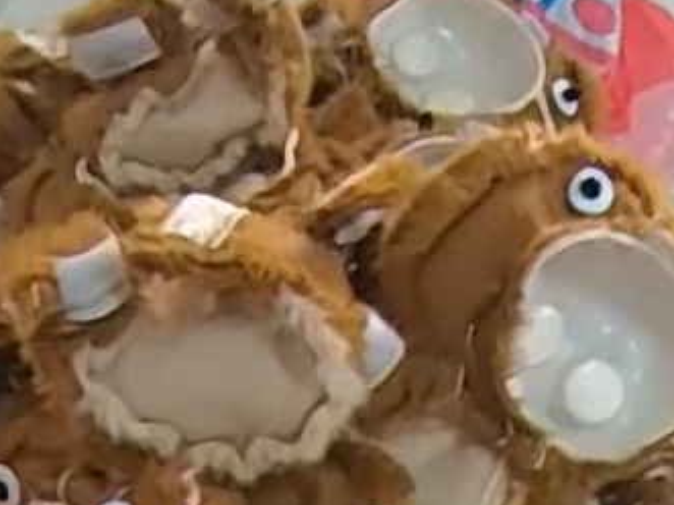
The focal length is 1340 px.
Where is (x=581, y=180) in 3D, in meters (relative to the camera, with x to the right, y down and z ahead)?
(0.061, -0.018, 0.335)

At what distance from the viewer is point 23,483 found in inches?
12.67

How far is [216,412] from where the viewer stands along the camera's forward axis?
30.2 centimetres

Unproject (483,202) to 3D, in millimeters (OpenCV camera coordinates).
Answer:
(36, -12, 328)

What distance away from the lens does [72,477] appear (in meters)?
0.311

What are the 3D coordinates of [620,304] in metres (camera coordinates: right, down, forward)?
(0.071, 0.013, 0.338)

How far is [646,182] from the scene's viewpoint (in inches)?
13.95

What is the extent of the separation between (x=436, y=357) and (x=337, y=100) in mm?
120

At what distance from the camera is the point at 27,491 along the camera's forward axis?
32.0 cm

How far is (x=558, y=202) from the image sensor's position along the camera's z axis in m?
0.332

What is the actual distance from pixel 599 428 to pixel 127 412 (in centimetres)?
11.9

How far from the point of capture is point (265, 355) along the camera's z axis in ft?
0.976

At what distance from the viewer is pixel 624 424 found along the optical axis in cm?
33.8

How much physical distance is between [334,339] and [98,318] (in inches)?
2.13

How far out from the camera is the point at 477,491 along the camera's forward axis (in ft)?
1.070
